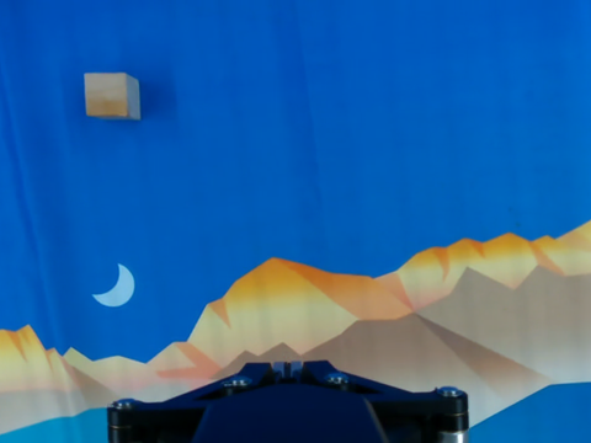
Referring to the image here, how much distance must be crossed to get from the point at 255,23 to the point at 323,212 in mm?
153

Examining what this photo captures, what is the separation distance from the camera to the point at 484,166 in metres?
0.42

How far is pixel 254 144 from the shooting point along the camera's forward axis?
435 mm

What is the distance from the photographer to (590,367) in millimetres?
434

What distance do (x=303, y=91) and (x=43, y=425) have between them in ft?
1.15

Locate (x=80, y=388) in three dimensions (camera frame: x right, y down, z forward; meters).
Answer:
(-0.179, 0.139, 0.462)

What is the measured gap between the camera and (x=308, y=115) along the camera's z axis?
430 mm

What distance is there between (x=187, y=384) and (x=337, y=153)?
0.736ft

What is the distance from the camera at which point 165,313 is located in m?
0.45

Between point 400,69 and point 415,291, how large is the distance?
171mm

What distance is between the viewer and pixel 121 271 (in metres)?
0.45

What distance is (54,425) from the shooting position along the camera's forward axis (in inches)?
18.34

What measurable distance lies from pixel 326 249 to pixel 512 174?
0.15 metres

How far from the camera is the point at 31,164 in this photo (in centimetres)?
44.7

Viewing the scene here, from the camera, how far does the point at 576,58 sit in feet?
1.36

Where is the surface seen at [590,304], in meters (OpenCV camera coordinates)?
(0.226, 0.064, 0.429)

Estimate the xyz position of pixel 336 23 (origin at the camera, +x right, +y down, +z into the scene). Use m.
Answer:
(0.031, -0.149, 0.423)

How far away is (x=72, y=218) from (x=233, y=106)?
0.16 meters
